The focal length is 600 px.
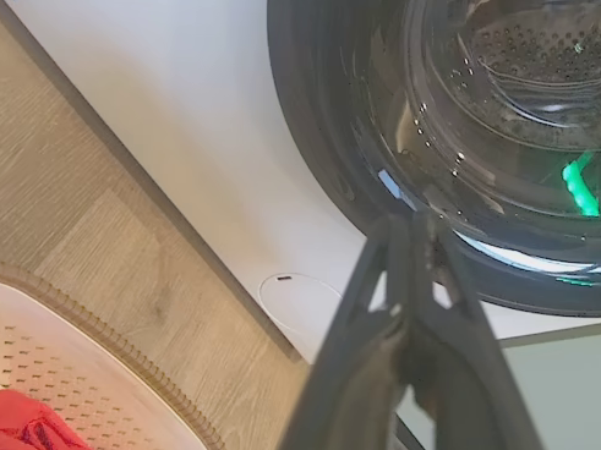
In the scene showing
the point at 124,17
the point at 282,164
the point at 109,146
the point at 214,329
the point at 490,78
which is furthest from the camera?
the point at 214,329

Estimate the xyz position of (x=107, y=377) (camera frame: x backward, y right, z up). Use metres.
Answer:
(-0.441, -0.124, -0.099)

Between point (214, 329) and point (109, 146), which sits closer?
point (109, 146)

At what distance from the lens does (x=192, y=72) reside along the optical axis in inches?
20.36

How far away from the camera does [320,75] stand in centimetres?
43.7

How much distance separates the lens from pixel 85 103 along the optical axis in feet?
2.010

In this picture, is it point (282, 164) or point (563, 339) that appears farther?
point (563, 339)

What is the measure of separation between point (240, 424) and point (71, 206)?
29.6cm

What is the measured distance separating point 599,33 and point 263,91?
0.270 metres

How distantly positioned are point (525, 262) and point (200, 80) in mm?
318

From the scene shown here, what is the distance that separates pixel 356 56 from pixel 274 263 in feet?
0.942

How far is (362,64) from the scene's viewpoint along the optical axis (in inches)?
17.14

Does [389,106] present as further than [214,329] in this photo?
No

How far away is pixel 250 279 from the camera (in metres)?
0.693

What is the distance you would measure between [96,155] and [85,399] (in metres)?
0.241

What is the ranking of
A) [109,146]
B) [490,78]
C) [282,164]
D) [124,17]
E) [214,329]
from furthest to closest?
1. [214,329]
2. [109,146]
3. [282,164]
4. [124,17]
5. [490,78]

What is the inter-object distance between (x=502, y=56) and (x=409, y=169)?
0.382ft

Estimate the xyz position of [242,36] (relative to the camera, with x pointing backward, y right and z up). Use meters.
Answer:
(-0.473, -0.045, 0.148)

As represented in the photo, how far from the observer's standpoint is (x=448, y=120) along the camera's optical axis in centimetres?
46.8

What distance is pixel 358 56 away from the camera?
16.97 inches

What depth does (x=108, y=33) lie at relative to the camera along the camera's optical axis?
1.705 feet

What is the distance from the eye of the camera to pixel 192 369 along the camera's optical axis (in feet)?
2.172

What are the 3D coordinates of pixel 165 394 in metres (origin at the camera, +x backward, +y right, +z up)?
(-0.443, -0.087, -0.112)
